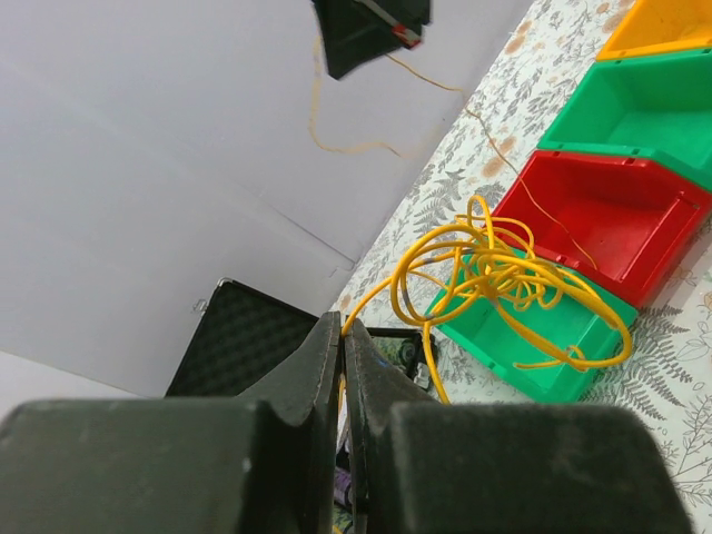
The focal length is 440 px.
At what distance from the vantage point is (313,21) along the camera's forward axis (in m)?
0.710

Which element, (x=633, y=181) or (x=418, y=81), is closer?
(x=633, y=181)

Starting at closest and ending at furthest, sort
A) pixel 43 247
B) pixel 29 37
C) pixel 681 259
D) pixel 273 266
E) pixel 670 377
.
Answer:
1. pixel 670 377
2. pixel 681 259
3. pixel 29 37
4. pixel 43 247
5. pixel 273 266

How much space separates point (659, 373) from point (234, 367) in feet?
1.776

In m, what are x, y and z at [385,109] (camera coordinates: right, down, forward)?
(0.070, -0.298, 0.802)

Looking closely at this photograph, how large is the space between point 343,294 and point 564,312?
0.451 meters

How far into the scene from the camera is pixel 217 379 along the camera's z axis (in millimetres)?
661

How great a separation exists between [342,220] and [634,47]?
1.660 ft

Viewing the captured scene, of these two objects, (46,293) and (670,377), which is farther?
(46,293)

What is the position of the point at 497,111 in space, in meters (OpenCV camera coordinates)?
(0.258, -0.273, 0.743)

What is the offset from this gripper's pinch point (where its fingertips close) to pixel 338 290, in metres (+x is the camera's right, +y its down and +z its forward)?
(-0.015, 0.021, 0.718)

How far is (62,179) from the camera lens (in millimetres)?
643

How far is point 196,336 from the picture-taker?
2.152 ft

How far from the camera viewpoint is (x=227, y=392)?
664mm

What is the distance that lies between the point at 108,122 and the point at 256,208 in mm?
257

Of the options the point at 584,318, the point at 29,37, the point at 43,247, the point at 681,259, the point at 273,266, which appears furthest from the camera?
the point at 273,266

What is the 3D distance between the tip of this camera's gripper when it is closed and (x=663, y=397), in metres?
0.358

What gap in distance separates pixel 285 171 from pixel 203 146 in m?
0.143

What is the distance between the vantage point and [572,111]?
502mm

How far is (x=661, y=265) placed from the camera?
388mm

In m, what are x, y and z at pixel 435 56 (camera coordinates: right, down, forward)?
(0.165, -0.400, 0.808)

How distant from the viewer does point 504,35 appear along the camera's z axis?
0.837 meters

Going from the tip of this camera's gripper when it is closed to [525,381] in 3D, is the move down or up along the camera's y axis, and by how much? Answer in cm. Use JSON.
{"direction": "down", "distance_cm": 8.5}

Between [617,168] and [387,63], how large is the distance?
0.488 meters

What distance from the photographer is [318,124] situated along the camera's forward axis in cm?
76.4

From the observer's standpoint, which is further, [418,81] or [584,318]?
[418,81]

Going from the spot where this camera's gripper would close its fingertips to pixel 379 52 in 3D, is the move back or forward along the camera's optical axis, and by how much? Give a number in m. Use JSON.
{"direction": "forward", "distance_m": 0.150}
